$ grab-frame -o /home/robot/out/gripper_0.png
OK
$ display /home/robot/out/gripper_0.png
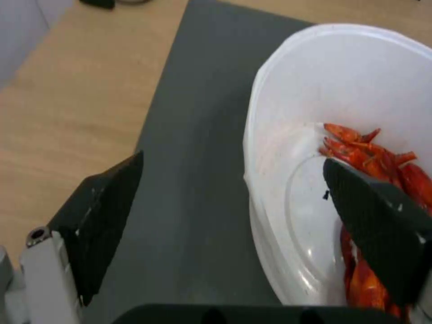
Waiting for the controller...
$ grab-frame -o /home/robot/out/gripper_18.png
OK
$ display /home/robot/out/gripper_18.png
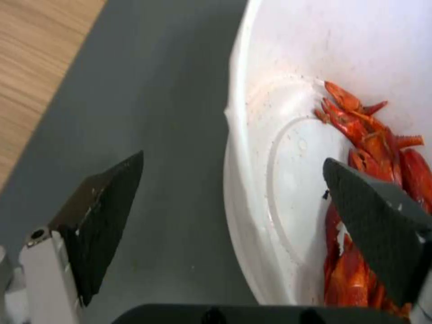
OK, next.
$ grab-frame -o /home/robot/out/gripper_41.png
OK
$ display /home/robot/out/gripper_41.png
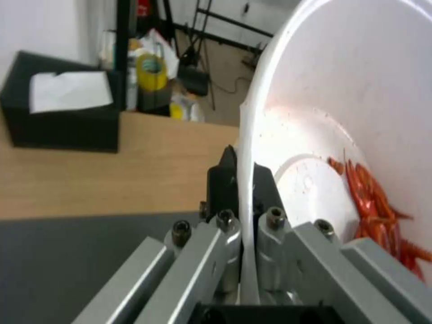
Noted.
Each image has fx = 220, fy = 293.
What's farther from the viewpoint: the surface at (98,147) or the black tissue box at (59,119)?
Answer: surface at (98,147)
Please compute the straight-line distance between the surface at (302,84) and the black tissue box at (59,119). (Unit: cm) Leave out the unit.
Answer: 44.3
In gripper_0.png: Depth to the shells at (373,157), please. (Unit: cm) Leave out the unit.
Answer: 23.7
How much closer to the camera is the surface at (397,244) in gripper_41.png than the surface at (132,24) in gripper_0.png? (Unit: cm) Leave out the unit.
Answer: 14.1
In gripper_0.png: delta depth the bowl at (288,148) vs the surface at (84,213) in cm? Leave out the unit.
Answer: 17.3
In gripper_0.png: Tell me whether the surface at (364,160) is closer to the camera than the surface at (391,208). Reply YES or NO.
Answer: NO
